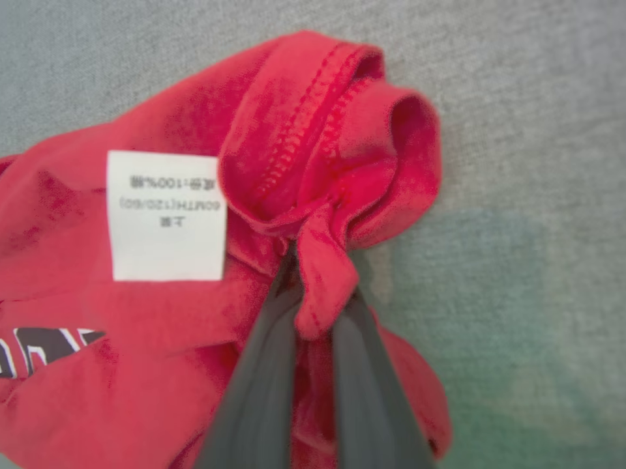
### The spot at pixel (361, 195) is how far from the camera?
81 mm.

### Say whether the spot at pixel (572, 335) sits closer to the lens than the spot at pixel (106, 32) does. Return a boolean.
True

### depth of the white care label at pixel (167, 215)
79 mm.

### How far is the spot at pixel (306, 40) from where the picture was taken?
77 mm.

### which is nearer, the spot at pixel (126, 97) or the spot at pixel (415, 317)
The spot at pixel (415, 317).

